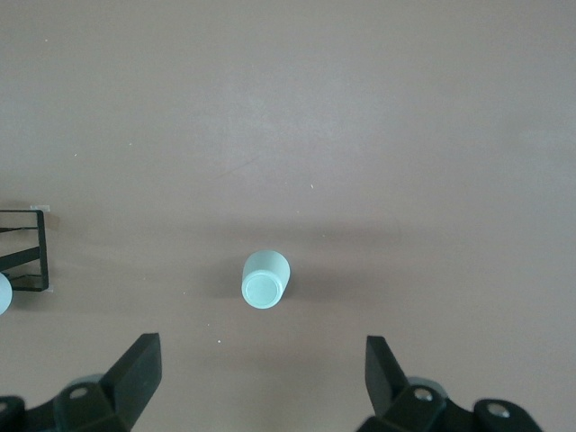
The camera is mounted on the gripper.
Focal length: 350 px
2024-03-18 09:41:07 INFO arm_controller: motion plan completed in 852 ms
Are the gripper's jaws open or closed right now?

Open, spread apart

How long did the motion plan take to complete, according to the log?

852 ms

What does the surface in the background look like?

A plain, smooth greyish surface

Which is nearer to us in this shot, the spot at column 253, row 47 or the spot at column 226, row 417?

The spot at column 253, row 47

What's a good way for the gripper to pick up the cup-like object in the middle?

Close the jaws gently around its sides so it doesn't get squashed or tipped over.

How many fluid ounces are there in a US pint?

There are 16 US fluid ounces in a US pint.

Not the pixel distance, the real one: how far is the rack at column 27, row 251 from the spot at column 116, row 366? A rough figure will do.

52 cm

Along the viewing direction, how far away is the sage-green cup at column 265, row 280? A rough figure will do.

47 cm

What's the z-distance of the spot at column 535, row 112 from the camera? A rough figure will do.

52 cm

